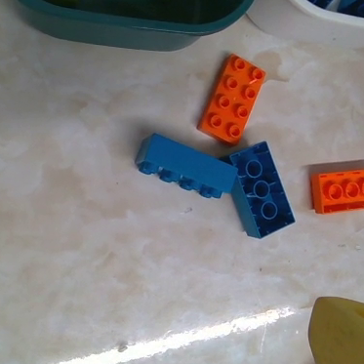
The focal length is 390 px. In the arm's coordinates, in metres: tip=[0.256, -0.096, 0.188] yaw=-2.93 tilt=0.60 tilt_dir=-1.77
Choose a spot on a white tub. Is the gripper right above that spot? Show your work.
White tub: pixel (311, 22)
Spot straight below the gripper: (81, 245)
Error right in the image ~ 0.146 m
Error up in the image ~ 0.153 m
Image right, in the arm's axes = (cos(yaw), sin(yaw)) = (cos(-2.93), sin(-2.93)) = (-0.978, -0.210)
Image up, in the arm's axes = (-sin(yaw), cos(yaw)) = (0.210, -0.978)
Move = error right * image right + error up * image up = 0.146 * (-0.978, -0.210) + 0.153 * (0.210, -0.978) = (-0.111, -0.180) m
New position = tip + move = (0.256, -0.096) + (-0.111, -0.180) = (0.145, -0.276) m
Distance to move = sqrt((-0.111)**2 + (-0.180)**2) = 0.211 m
Lined up (within 0.02 m)? 0.211 >= 0.02, so no
